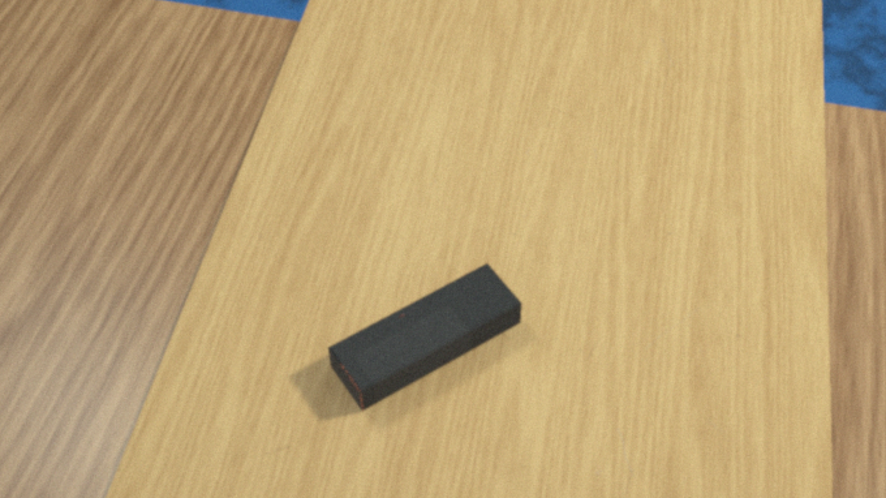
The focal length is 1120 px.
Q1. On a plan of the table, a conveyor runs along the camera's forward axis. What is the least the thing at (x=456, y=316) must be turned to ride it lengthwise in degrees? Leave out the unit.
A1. 58

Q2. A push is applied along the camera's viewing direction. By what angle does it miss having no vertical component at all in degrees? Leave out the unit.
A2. 52

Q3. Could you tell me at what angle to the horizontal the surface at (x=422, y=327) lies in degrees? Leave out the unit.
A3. 0

